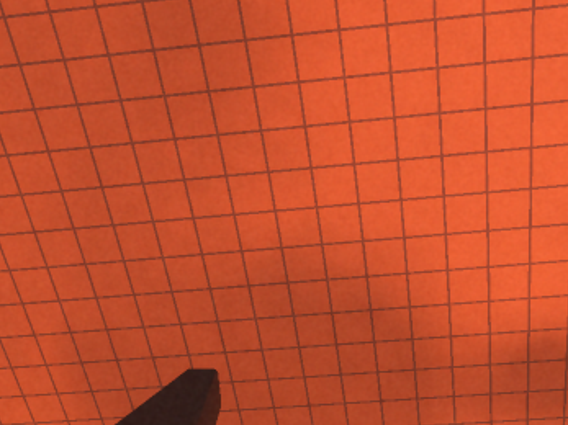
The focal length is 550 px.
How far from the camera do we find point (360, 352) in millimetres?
135

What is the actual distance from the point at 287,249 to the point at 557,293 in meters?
0.062

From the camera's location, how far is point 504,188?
4.42 inches

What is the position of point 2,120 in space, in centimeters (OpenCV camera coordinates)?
(-5.8, -2.0, 12.2)

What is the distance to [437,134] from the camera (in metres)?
0.110

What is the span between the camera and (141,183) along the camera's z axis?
12.4cm

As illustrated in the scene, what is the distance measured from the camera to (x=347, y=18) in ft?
0.337

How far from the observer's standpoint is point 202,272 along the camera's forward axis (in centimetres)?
13.1

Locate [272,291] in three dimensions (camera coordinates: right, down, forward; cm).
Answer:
(-0.2, 1.8, 13.1)

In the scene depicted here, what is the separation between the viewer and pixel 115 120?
0.118 meters

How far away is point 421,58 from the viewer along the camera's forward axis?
104 mm

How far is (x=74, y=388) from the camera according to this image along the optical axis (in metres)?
0.151

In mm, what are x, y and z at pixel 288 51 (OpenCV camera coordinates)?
(1, -32, 107)
